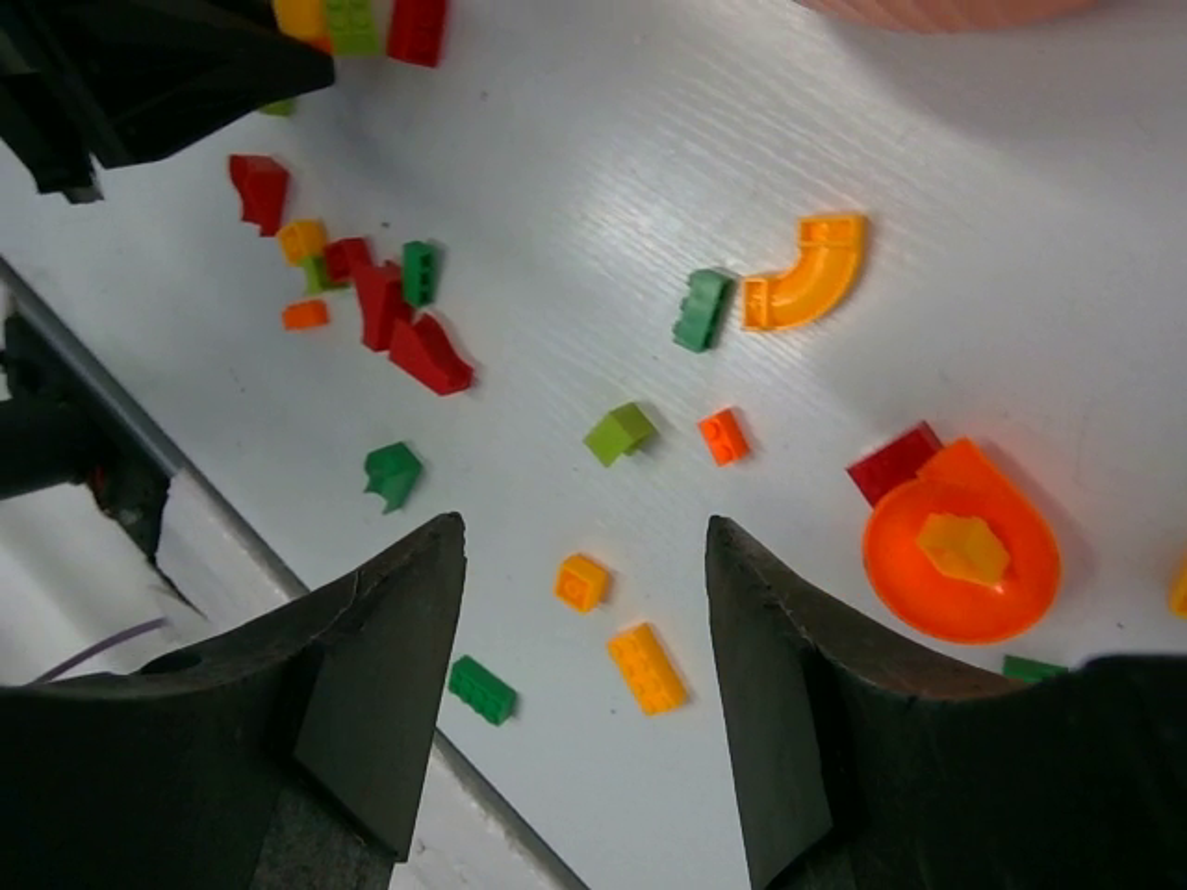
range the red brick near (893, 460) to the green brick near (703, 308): 7.1 centimeters
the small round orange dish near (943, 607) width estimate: 4.7 centimeters
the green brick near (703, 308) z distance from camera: 22.2 centimeters
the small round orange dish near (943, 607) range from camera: 19.5 centimeters
